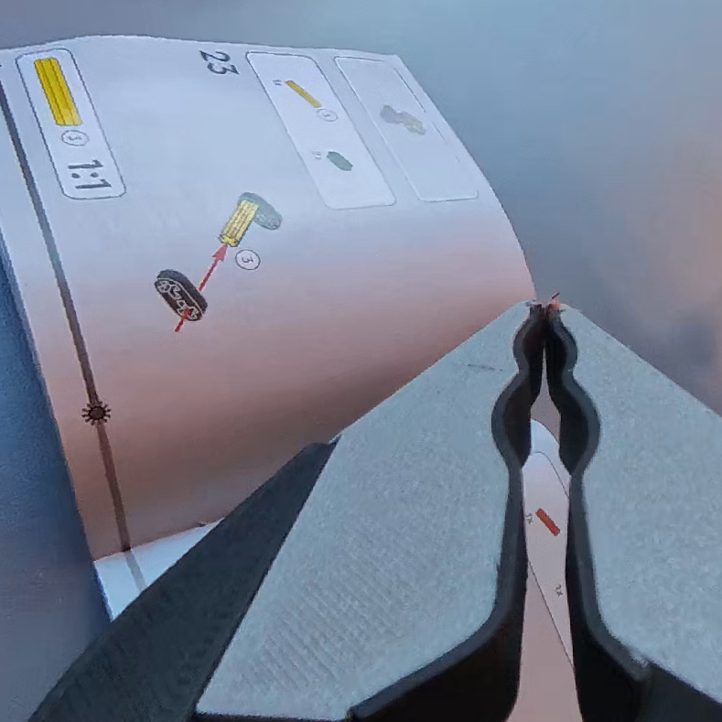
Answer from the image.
### Find the distance between point (x=348, y=382) and the camera. Report lengths in centimeters. Round it. Answer in JSON.
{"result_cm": 16}

### What's the distance from my viewpoint to point (x=37, y=598), in centimeters? Round it. Answer in JSON.
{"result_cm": 15}

### How far from the camera would you say point (x=321, y=451) is, in centimeters? Round it. Answer in JSON.
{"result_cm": 10}

